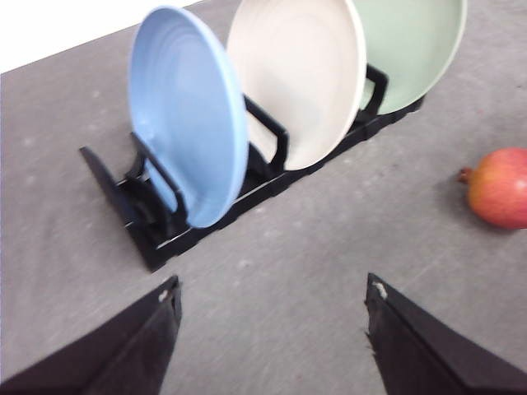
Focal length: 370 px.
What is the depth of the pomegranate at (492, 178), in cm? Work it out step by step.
Actual size ~ 7.0 cm
Opposite edges: (492, 152), (492, 223)
Size in the image = 223 - 152 = 71 px
Distance = focal length * actual size / size in the image = 370 * 7.0 / 71 = 36.5 cm
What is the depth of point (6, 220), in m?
0.425
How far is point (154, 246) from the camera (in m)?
0.363
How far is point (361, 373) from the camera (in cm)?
31.1
